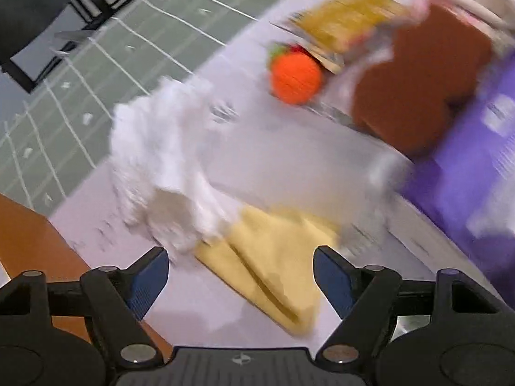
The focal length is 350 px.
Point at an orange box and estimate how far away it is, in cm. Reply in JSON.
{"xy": [22, 232], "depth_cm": 24.0}
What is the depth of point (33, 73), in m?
1.580
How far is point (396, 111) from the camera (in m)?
0.218
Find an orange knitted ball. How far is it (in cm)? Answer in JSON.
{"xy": [295, 75], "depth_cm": 26.2}
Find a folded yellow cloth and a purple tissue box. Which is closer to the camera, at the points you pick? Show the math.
Folded yellow cloth: pixel (276, 255), depth ≈ 22.7 cm
Purple tissue box: pixel (502, 155), depth ≈ 13.5 cm
Comparison: 13.5 < 22.7
Closer: purple tissue box
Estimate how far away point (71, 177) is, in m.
0.341
